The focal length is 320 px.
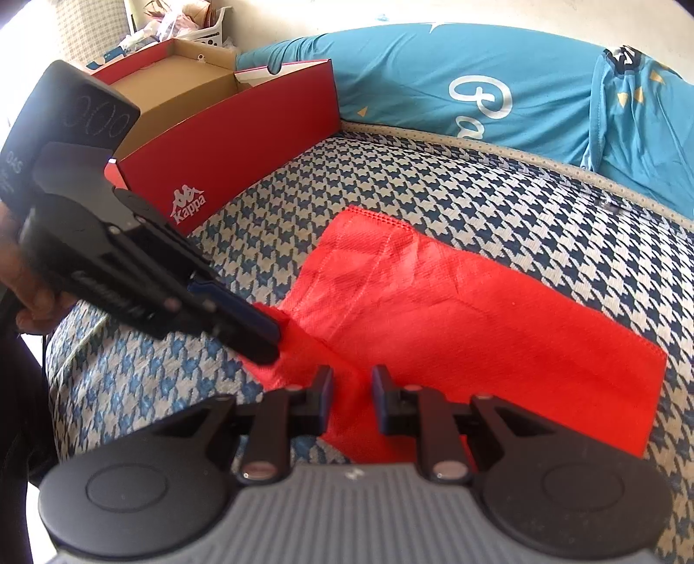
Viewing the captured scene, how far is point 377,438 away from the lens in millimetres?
136

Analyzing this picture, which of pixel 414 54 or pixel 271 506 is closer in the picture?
pixel 271 506

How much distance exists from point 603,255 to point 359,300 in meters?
0.198

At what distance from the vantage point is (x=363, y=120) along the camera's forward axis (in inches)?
16.66

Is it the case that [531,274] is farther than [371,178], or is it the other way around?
[371,178]

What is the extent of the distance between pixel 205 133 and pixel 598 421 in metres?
0.387

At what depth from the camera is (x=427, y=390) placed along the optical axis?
0.100m

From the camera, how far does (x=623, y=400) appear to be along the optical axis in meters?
0.108

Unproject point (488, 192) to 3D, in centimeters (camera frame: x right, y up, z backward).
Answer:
(12.6, 10.1, -27.5)

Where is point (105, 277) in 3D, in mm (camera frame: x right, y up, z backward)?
(-93, 8, -94)

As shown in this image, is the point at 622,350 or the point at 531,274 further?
the point at 531,274

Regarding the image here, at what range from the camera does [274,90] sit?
31.9 cm

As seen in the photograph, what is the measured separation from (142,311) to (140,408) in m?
0.114

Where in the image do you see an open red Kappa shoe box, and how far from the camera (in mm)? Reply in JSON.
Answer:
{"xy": [243, 148], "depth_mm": 326}

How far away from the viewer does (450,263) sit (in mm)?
167

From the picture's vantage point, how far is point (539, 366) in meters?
0.134

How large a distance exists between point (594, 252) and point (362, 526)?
25.9 centimetres

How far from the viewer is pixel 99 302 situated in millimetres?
94

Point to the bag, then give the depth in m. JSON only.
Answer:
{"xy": [476, 338], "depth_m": 0.151}
